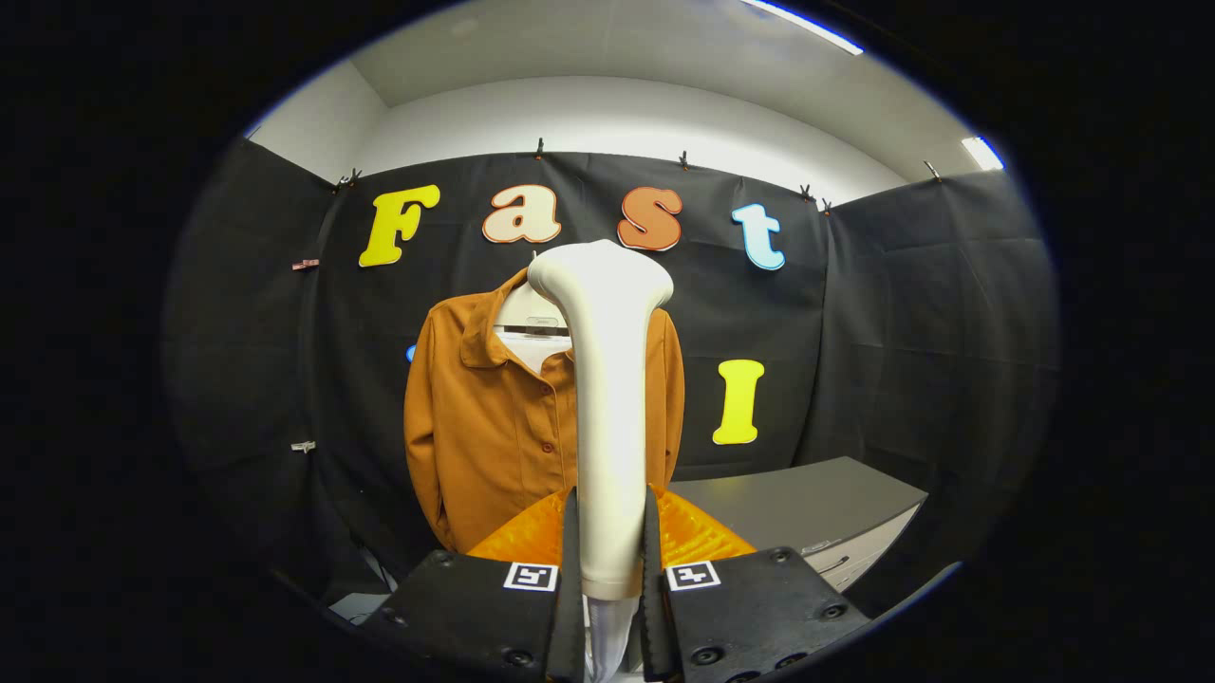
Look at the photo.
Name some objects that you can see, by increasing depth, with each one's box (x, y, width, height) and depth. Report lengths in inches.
1. brown button-up shirt: [404, 268, 280, 284]; 16.3 in
2. white clothes hanger: [495, 281, 74, 56]; 17.7 in
3. yellow letter: [359, 184, 80, 84]; 29.9 in
4. yellow letter: [483, 185, 78, 58]; 32.8 in
5. yellow letter: [712, 360, 52, 85]; 36.7 in

